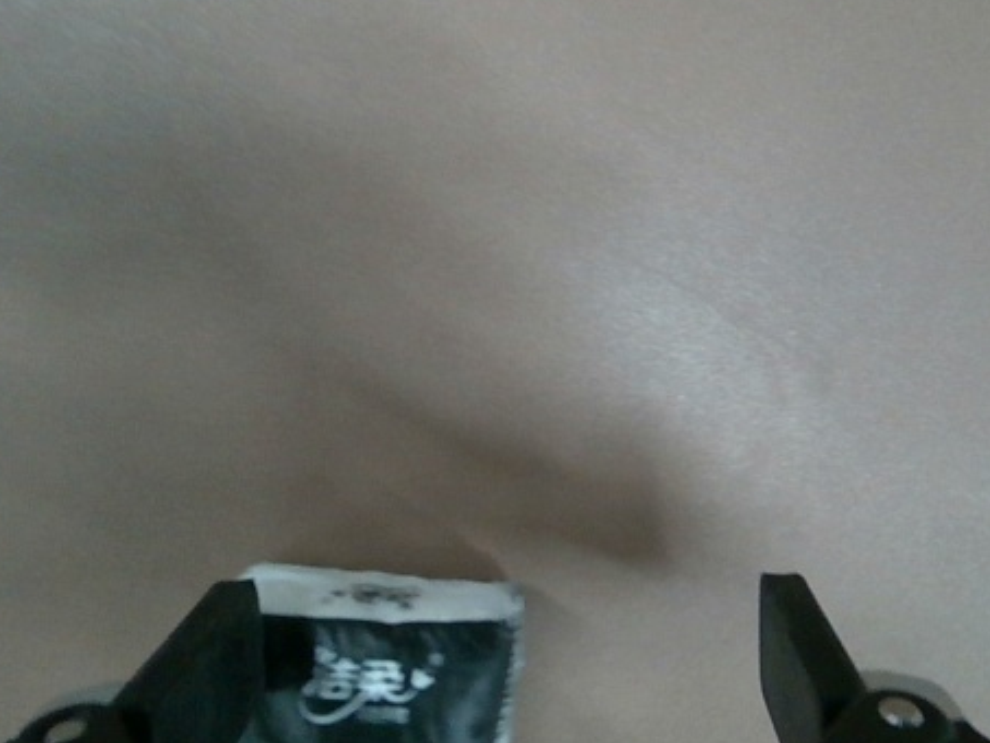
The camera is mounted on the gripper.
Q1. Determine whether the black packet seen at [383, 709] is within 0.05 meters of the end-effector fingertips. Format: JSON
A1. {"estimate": true}

